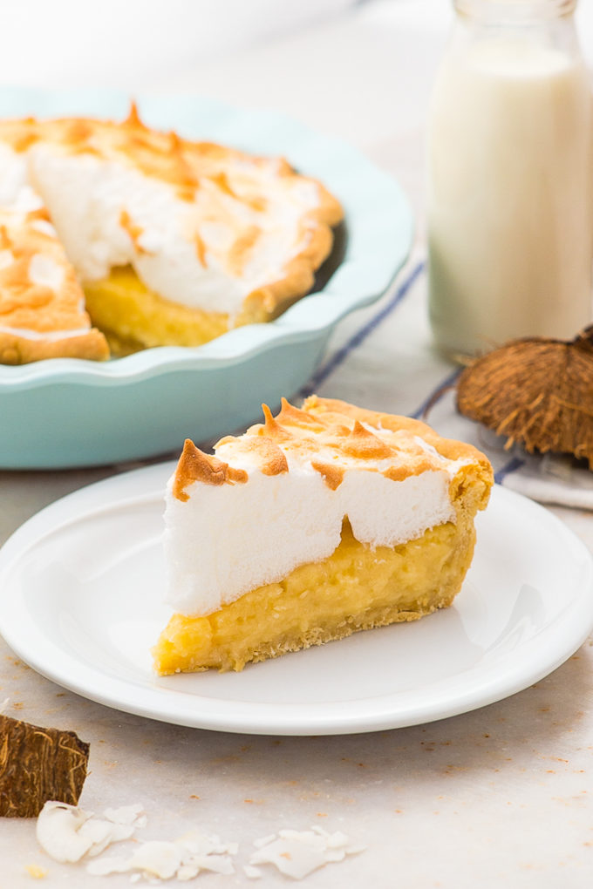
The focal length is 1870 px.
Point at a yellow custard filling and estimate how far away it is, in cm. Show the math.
Position in the image: (323, 601)
Opposite edges: (155, 660), (473, 550)
Size in pixels = √((473 − 155)² + (660 − 550)²) = 336 px
True size ≈ 10.7 cm
Distance from the camera = focal length × true size ÷ size in pixels = 1870 × 10.7 ÷ 336 = 59.6 cm
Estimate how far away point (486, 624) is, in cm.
60.1
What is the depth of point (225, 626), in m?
0.580
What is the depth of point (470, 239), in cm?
77.5
